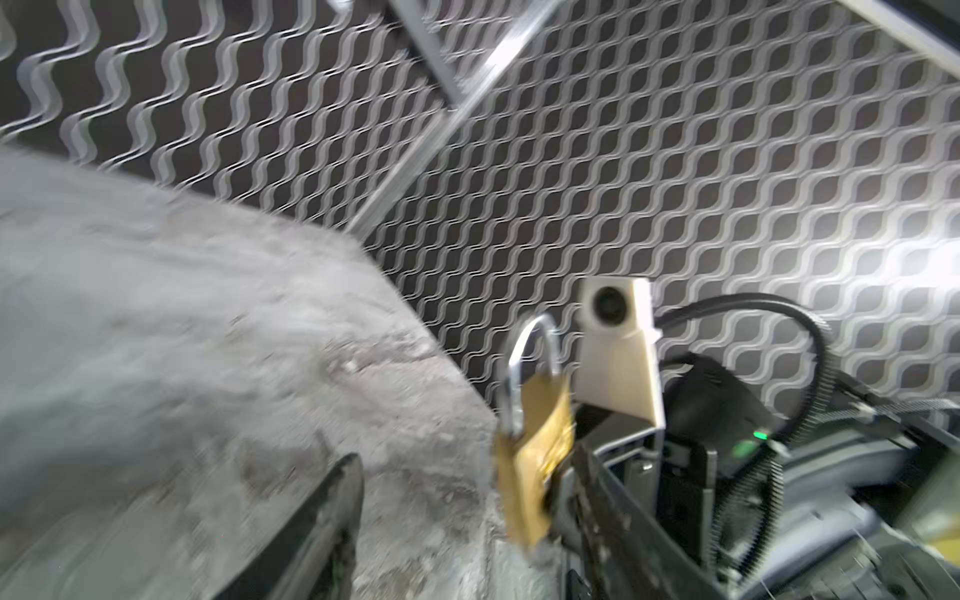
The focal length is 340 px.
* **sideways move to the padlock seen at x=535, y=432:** 2cm right
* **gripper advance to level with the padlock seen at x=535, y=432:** 2cm
